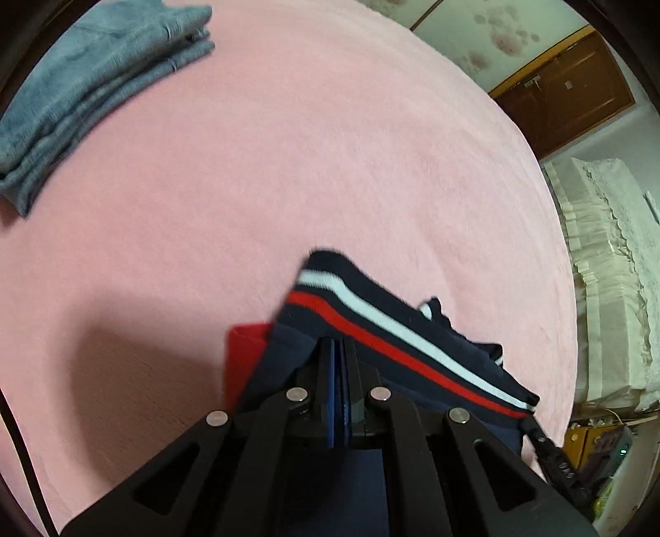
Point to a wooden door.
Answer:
(569, 91)

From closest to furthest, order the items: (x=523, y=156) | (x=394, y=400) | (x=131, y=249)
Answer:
(x=394, y=400)
(x=131, y=249)
(x=523, y=156)

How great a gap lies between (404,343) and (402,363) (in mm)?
12

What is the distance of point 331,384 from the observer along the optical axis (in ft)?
0.28

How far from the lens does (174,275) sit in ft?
0.33

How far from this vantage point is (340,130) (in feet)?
0.59

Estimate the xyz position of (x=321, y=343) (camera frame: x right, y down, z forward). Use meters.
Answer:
(-0.003, 0.029, 0.113)

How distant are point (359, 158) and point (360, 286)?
0.335ft

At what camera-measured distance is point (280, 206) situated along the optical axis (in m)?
0.14

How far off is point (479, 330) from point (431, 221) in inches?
4.04

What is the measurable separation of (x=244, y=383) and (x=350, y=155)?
0.545 ft

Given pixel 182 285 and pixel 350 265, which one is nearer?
pixel 182 285

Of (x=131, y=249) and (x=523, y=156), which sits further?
(x=523, y=156)

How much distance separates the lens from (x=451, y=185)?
0.24 metres

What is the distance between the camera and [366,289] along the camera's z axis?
0.14 meters

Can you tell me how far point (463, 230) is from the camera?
218 millimetres

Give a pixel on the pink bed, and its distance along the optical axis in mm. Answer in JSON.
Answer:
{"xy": [288, 165], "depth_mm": 146}

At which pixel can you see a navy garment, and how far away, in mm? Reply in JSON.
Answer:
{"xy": [392, 331], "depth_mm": 141}

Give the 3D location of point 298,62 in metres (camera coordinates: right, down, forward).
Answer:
(-0.031, -0.227, 0.193)

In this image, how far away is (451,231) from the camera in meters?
0.21
